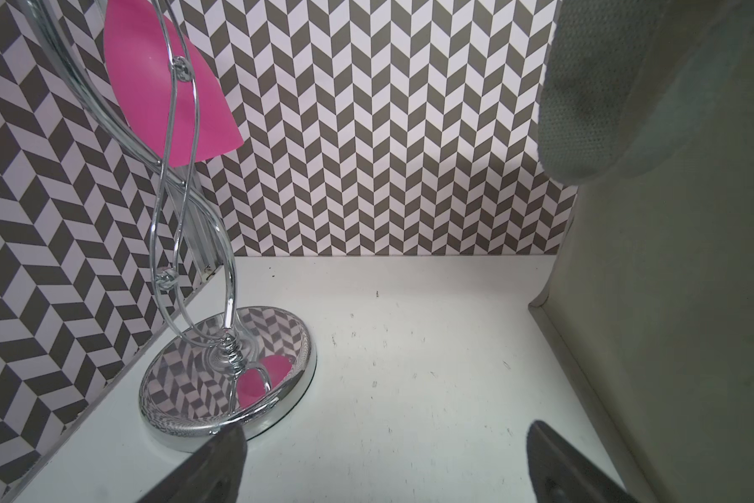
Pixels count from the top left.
How far does the hand have to reach forward to get level with the chrome stand near (x=233, y=372) (inches)? Number only.
Answer:
5.4
